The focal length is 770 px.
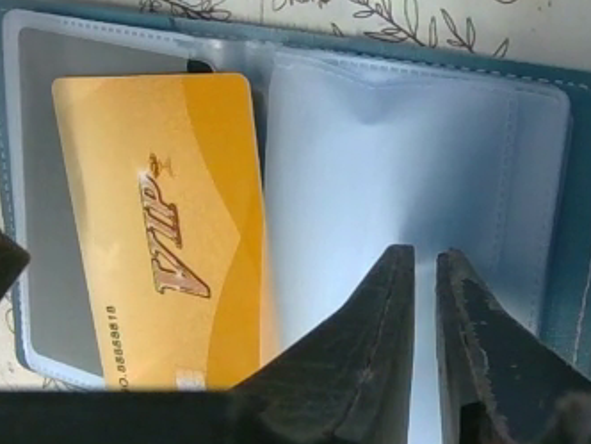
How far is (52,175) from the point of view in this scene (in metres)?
0.20

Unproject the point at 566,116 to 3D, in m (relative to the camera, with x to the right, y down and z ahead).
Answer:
(0.048, -0.018, 0.129)

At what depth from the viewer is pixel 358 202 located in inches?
6.03

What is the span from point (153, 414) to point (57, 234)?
0.17 metres

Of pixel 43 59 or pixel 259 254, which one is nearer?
pixel 259 254

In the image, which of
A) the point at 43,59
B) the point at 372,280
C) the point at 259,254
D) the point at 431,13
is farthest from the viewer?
the point at 43,59

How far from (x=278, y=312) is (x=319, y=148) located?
1.53 inches

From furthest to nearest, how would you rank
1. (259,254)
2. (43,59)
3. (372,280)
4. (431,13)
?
(43,59) > (259,254) > (431,13) > (372,280)

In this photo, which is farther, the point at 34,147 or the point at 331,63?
the point at 34,147

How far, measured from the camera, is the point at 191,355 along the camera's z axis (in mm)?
186

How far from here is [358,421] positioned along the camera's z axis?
2.91 inches

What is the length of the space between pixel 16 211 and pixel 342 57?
0.342 ft

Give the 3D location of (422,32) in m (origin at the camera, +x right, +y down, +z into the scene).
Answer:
(0.025, -0.037, 0.147)

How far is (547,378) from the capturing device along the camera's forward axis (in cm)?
8.2

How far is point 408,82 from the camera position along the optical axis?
0.14 metres

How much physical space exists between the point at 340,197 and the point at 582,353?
5.6 centimetres

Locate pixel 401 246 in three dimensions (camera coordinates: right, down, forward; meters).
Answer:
(0.020, 0.005, 0.146)

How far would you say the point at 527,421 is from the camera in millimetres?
68

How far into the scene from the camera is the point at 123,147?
17.8 cm

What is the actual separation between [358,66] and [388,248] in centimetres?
3.5

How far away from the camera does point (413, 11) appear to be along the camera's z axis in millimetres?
147

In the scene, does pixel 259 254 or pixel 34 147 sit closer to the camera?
pixel 259 254

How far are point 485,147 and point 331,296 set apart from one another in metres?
0.05
